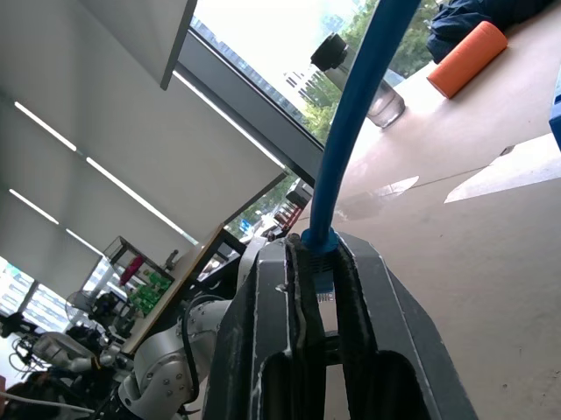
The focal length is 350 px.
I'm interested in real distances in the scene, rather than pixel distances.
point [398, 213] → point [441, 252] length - 4.7 inches
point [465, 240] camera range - 11.2 inches
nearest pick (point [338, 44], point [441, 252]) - Point [441, 252]
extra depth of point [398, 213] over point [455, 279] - 5.9 inches
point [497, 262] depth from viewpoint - 9.4 inches
